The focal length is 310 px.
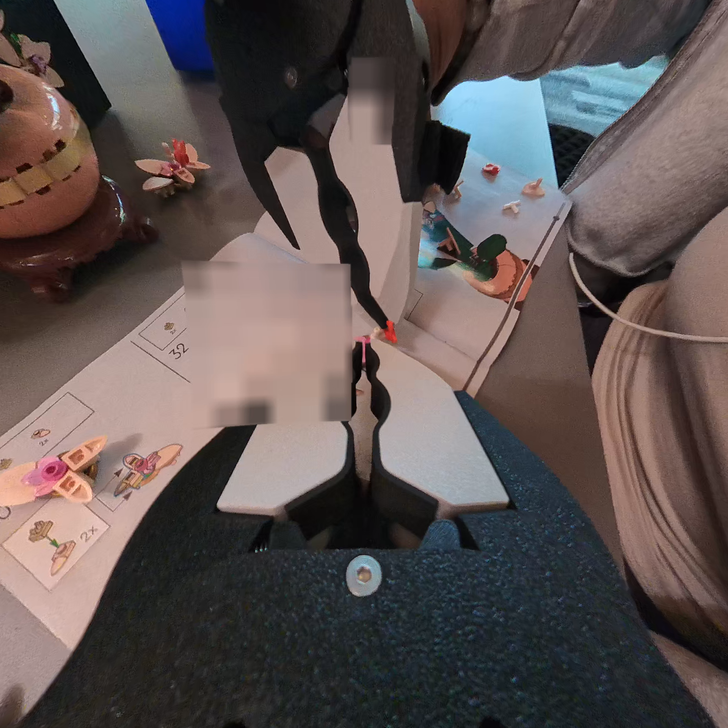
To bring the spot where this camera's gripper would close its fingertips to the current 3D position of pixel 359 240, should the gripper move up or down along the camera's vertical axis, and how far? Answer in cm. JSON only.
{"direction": "up", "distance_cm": 4.4}

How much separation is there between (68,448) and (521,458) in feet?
0.610

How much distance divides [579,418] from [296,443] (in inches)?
6.60

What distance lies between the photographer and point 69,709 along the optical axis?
0.041 metres

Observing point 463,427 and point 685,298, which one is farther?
point 685,298

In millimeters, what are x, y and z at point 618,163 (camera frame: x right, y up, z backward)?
(180, 142, -216)

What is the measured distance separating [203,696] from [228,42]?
0.619 ft

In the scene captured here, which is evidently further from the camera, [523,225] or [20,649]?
[523,225]

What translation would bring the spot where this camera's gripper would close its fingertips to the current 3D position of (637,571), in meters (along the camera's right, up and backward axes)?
(0.172, -0.140, -0.049)

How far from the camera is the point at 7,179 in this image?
12.3 centimetres

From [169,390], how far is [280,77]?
14.5 centimetres

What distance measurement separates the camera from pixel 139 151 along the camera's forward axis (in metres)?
0.231

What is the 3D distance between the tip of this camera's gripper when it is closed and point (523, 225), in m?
0.183

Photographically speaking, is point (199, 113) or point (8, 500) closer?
point (8, 500)

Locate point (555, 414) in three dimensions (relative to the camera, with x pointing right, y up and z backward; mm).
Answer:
(107, -29, -171)

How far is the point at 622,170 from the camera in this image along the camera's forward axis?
0.213 m

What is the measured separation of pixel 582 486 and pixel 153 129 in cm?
38.4

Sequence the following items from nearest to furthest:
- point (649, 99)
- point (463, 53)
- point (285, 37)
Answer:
point (285, 37) < point (463, 53) < point (649, 99)

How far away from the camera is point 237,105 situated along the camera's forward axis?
5.07 inches

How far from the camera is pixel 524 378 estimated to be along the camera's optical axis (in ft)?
0.588

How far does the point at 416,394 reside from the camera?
0.094 meters

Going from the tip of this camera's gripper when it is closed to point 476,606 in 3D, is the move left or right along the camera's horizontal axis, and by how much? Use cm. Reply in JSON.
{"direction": "right", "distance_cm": 1.7}

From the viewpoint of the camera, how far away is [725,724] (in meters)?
0.126

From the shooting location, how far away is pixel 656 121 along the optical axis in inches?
7.63

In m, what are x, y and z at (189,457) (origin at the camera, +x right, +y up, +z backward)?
(-0.082, -0.044, -0.144)

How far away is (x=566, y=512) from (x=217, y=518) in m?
0.071

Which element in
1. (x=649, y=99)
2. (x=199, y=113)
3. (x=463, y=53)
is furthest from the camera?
(x=199, y=113)
